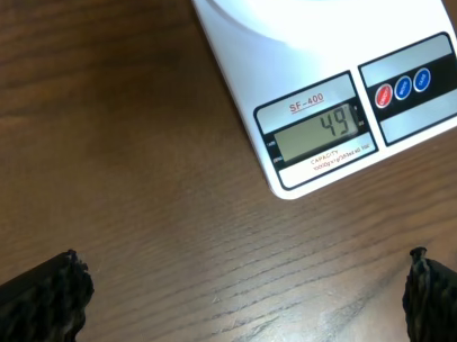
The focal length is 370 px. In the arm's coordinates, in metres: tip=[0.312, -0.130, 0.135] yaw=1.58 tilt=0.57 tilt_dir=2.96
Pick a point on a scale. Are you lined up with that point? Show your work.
Scale: pixel (343, 69)
Going straight down, the gripper lands at: (222, 224)
Offset right in the image ≈ 0.074 m
Offset up in the image ≈ 0.097 m
Image right, in the arm's axes = (cos(yaw), sin(yaw)) = (cos(1.58), sin(1.58)) = (-0.009, 1.000)
Image up, in the arm's axes = (-sin(yaw), cos(yaw)) = (-1.000, -0.009)
Move = offset right * image right + offset up * image up = 0.074 * (-0.009, 1.000) + 0.097 * (-1.000, -0.009) = (-0.098, 0.073) m
New position = tip + move = (0.312, -0.130) + (-0.098, 0.073) = (0.214, -0.057) m
Distance to move = sqrt((-0.098)^2 + 0.073^2) = 0.122 m
Lined up (within 0.02 m)? 0.122 >= 0.02, so no
